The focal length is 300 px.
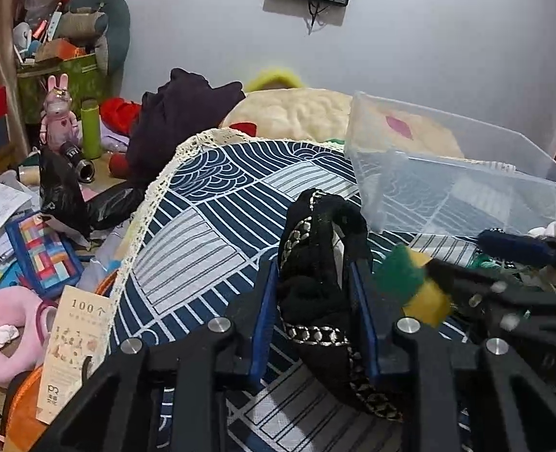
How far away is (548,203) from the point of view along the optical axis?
0.627ft

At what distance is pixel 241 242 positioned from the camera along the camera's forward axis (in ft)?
0.706

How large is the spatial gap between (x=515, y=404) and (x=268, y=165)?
291 mm

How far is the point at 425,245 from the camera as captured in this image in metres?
0.220

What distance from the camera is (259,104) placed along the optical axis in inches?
27.75

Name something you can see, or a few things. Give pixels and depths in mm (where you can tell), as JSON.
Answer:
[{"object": "cream quilt", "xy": [305, 114], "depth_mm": 699}, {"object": "pink neck pillow", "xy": [1, 332]}, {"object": "blue patterned bedcover", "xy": [209, 230], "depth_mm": 221}, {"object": "colourful wallet", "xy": [44, 249]}]

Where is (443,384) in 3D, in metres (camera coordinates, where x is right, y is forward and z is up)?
(0.035, 0.053, -0.037)

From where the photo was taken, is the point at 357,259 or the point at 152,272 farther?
the point at 152,272

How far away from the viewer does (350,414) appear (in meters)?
0.123

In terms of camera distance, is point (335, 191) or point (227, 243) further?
point (335, 191)

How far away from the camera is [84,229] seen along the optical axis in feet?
1.626

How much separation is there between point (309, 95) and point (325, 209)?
28.82 inches

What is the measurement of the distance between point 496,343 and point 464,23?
1850 mm

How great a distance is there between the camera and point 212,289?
7.15 inches

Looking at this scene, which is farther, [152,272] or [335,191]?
[335,191]

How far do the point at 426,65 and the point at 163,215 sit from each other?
1.661 metres

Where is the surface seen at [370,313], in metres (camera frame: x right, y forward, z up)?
(0.027, 0.083, -0.027)

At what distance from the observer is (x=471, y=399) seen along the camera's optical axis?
5.9 cm
